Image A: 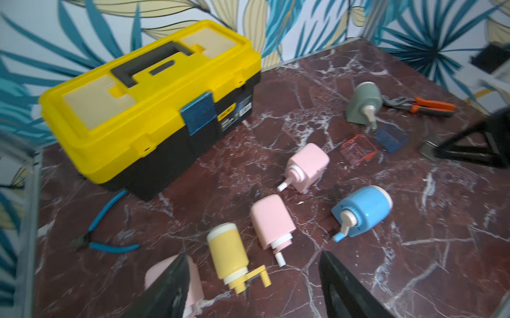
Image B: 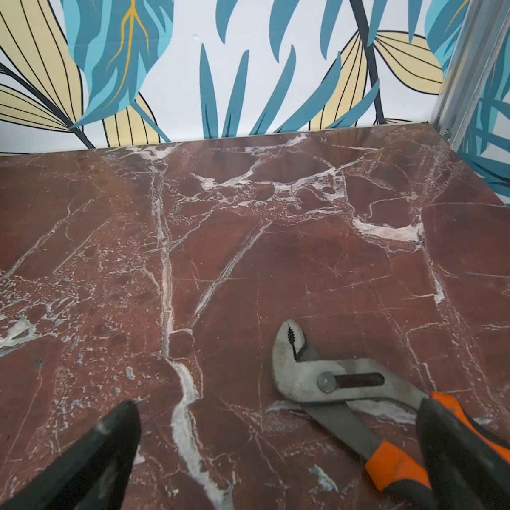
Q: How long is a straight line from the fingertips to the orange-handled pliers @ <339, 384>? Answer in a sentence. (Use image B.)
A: I'd put it at 8.7 cm.
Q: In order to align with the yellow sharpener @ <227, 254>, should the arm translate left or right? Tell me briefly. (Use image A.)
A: Left, as far as I can tell.
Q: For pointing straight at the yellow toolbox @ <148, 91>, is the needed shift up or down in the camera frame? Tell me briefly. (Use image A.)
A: Direction: up.
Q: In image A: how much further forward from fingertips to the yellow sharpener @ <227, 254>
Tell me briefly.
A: Something like 10.5 cm.
